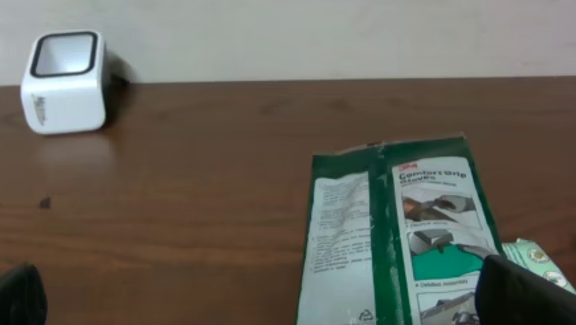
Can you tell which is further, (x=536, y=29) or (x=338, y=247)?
(x=536, y=29)

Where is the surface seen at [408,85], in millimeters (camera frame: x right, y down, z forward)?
(166, -107, 607)

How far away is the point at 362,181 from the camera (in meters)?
0.37

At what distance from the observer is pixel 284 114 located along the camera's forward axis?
0.53 m

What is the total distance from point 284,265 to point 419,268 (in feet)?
0.32

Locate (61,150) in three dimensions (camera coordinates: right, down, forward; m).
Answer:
(-0.248, -0.013, 0.451)

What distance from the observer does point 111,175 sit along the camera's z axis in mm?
415

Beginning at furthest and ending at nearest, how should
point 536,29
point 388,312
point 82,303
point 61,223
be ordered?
point 536,29, point 61,223, point 82,303, point 388,312

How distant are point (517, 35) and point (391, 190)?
15.60 inches

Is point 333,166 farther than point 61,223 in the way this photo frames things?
Yes

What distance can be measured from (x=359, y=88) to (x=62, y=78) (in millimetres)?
376

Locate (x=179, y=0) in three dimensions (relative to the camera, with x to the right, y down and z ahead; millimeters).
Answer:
(-143, -213, 547)

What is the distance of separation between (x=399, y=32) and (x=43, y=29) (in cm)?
48.9

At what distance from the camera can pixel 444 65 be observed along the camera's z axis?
621 mm

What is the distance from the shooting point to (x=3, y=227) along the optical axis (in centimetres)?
35.0

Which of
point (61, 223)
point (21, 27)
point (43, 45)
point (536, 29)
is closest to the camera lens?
point (61, 223)

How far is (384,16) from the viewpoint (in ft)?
1.89

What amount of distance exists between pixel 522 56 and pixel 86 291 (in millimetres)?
619

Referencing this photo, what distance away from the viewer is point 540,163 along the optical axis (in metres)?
0.45

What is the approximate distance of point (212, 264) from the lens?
32.4cm

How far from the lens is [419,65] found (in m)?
0.62

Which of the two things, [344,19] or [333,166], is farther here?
[344,19]

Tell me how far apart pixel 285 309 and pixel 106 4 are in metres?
0.46
